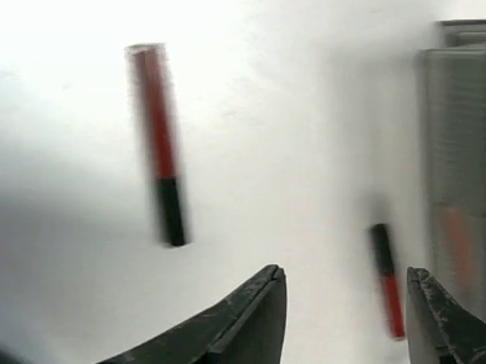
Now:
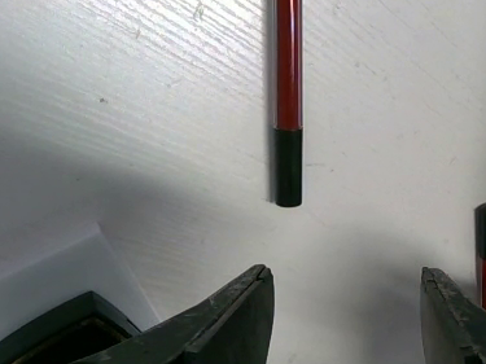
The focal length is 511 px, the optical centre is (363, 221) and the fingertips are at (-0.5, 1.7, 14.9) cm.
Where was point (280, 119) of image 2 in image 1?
[159, 170]
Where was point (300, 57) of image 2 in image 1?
[169, 115]
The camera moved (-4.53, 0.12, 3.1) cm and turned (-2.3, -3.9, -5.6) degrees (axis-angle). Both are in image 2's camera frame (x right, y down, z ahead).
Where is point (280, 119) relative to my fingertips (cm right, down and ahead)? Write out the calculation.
Same point in image 1: (159, 170)
Lens distortion: small
Corrected for the turn = (159, 170) rotated by (2.3, 3.9, 5.6) degrees = (204, 133)
Parallax in x = 204 - 280 = -76 px
Pixels from centre = 204 - 363 = -159 px
Depth = (focal length * move right - pixels from centre * move ahead) / parallax = (511 * (-4.53) - (-159) * 3.1) / (-76) = (-2314.83 - (-492.9)) / (-76) = -1821.93 / (-76) = 24.0 cm
Right of the camera = (x - centre x) * depth / focal length = (280 - 363) * 24.0 / 511 = -3.9 cm
Down from the camera = (y - centre y) * depth / focal length = (119 - 221) * 24.0 / 511 = -4.8 cm
From the fingertips = (right, down, depth) - fingertips = (-3.9, -4.8, 24.0) - (-0.5, 1.7, 14.9) = (-3.4, -6.5, 9.1) cm
Is that point where the fingertips would close? no
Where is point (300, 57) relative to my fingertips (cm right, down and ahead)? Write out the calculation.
Same point in image 1: (169, 115)
Lens distortion: small
Corrected for the turn = (169, 115) rotated by (2.3, 3.9, 5.6) degrees = (218, 79)
Parallax in x = 218 - 300 = -82 px
Pixels from centre = 218 - 363 = -145 px
Depth = (focal length * move right - pixels from centre * move ahead) / parallax = (511 * (-4.53) - (-145) * 3.1) / (-82) = (-2314.83 - (-449.5)) / (-82) = -1865.33 / (-82) = 22.7 cm
Right of the camera = (x - centre x) * depth / focal length = (300 - 363) * 22.7 / 511 = -2.8 cm
Down from the camera = (y - centre y) * depth / focal length = (57 - 221) * 22.7 / 511 = -7.3 cm
From the fingertips = (right, down, depth) - fingertips = (-2.8, -7.3, 22.7) - (-0.5, 1.7, 14.9) = (-2.3, -9.0, 7.8) cm
Is that point where the fingertips would close? no
